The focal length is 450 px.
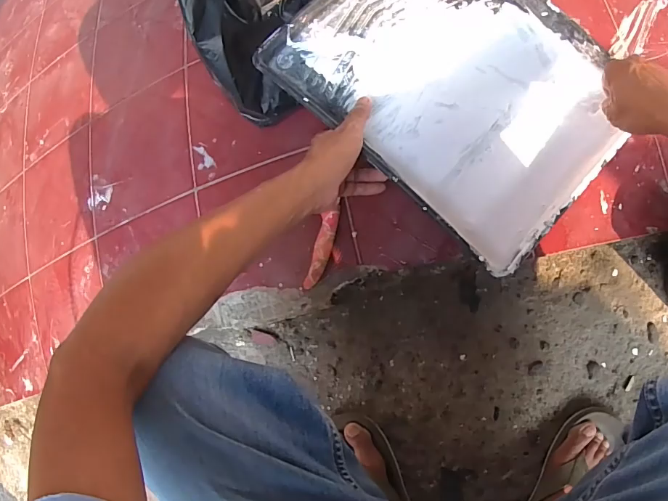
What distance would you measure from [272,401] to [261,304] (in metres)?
0.279

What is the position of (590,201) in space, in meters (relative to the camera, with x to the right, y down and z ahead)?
(0.296, -0.068, 0.463)

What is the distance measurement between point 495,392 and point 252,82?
48.5 centimetres

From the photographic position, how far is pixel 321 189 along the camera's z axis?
1.246 ft

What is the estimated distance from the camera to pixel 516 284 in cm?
51.7

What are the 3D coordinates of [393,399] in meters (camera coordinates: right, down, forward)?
(0.073, 0.190, 0.547)

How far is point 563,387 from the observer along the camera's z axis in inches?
19.40

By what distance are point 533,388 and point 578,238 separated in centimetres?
20.0

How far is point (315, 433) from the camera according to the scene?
1.004 ft

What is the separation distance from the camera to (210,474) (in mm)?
254

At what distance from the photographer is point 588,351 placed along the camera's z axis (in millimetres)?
487

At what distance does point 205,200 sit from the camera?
0.586 meters

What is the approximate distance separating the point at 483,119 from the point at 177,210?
0.408 meters

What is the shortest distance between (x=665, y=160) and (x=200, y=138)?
612 mm

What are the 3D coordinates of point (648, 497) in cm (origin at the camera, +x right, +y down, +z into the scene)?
(20.0, 16.0, 20.4)

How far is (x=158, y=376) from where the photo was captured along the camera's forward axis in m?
0.258

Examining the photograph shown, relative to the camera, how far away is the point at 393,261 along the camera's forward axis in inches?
20.49

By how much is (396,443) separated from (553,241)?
1.072ft
